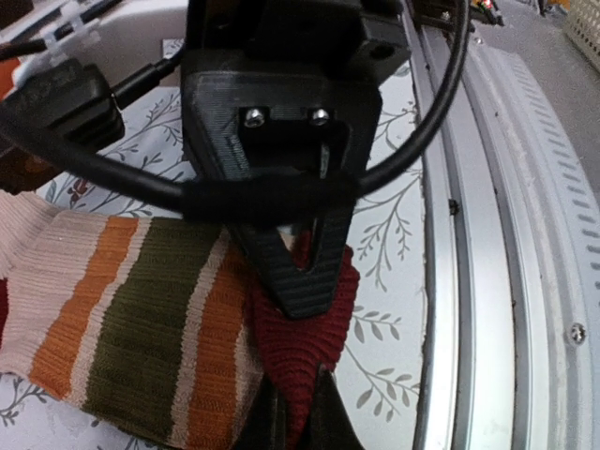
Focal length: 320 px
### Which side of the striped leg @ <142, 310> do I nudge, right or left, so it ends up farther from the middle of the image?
right

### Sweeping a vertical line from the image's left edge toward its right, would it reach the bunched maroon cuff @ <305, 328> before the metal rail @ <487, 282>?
yes

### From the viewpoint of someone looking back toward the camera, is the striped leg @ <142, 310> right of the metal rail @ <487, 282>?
yes

